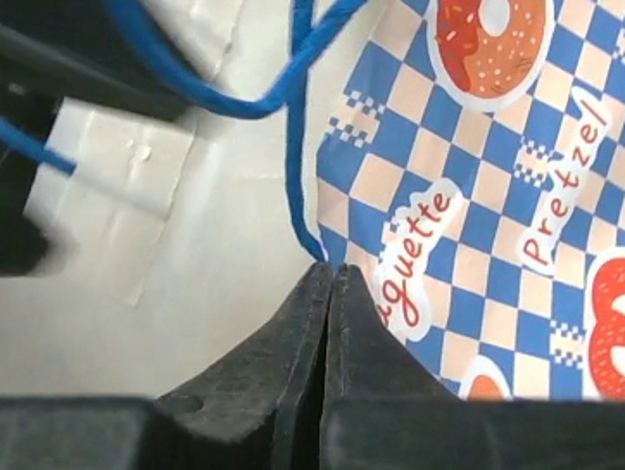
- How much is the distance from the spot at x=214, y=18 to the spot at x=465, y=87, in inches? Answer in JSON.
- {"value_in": 11.2}
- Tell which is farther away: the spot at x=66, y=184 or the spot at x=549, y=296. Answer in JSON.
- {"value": "spot at x=66, y=184"}
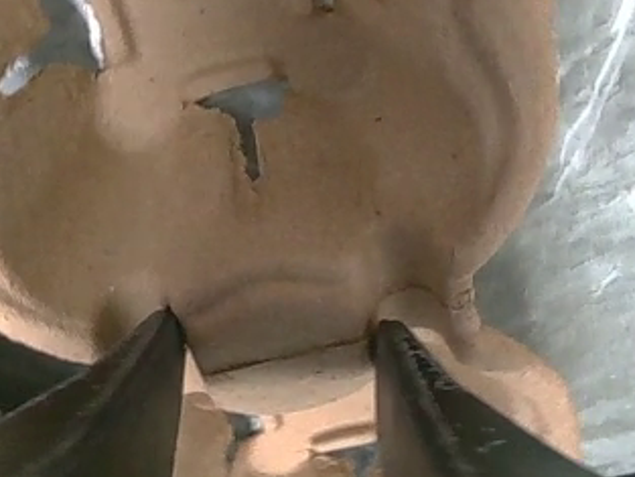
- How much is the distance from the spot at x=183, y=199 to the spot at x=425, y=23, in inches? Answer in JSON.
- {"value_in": 2.1}
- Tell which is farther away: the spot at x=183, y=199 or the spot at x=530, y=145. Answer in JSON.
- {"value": "spot at x=183, y=199"}
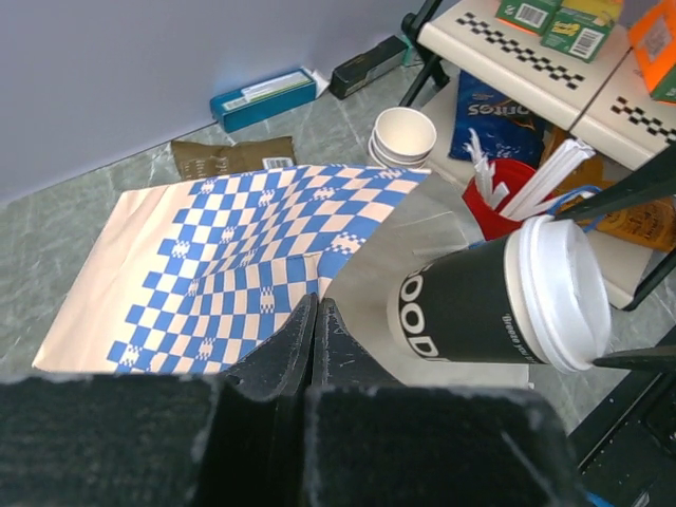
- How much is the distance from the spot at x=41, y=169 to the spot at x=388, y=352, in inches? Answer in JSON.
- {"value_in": 23.3}
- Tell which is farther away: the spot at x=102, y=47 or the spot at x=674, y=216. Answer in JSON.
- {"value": "spot at x=674, y=216"}
